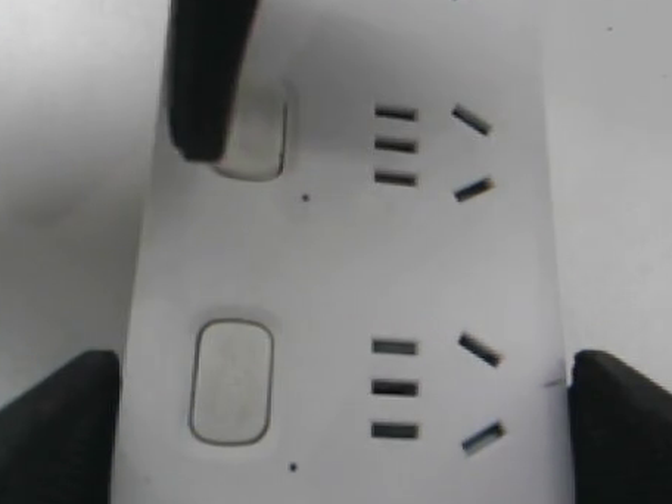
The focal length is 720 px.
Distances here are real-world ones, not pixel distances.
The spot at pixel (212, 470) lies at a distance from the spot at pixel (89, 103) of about 0.078 m.
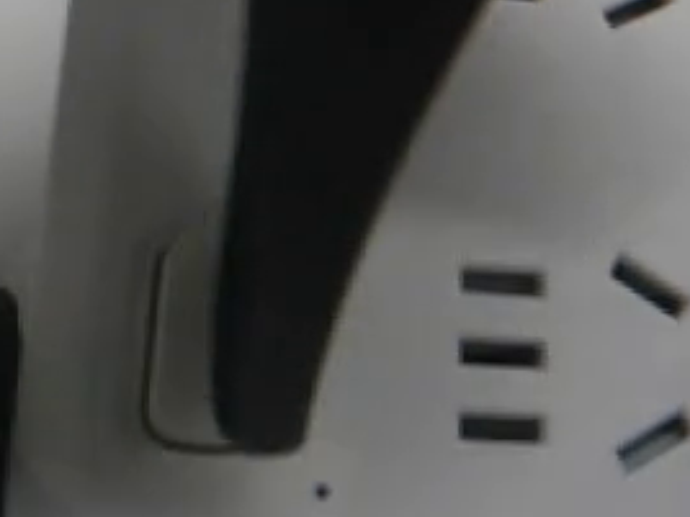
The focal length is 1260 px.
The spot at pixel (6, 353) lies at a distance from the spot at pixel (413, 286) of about 0.038 m.
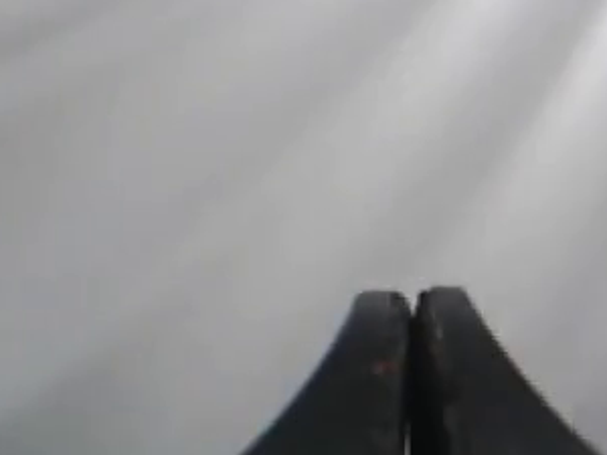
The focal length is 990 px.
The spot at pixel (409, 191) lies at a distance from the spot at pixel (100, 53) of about 0.294 m.
